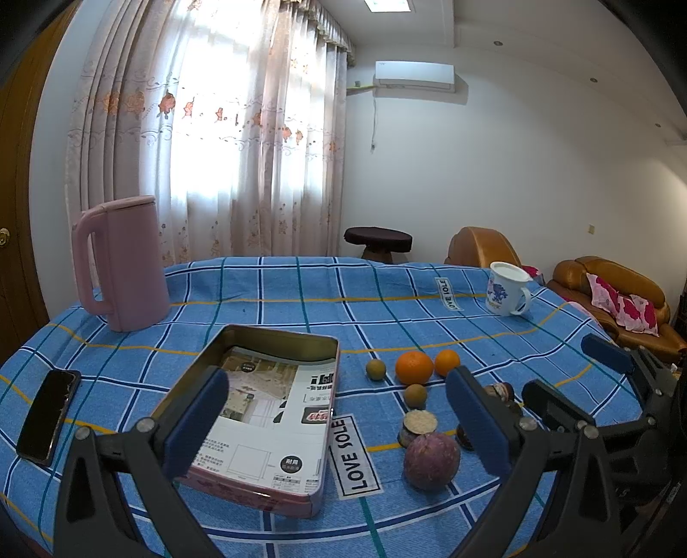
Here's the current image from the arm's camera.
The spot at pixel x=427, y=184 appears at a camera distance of 2319 millimeters.
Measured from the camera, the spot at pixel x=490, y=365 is 326 millimeters away.
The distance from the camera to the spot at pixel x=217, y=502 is 142 millimeters.
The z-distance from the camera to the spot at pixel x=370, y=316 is 458 millimeters.
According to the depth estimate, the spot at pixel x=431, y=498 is 158 millimeters from the camera.
